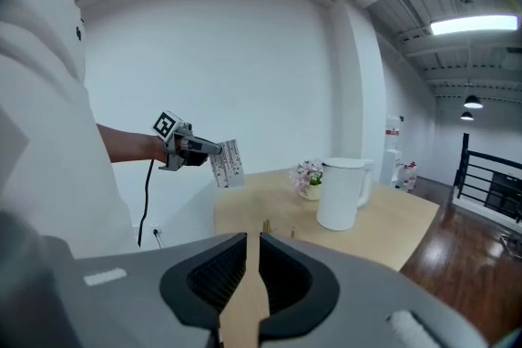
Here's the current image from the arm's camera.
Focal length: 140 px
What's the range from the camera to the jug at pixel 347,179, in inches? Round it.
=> ~14 in
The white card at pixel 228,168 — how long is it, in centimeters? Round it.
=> ~12 cm
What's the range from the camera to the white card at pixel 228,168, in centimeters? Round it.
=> ~37 cm
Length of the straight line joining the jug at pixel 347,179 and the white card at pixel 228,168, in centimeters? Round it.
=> ~35 cm
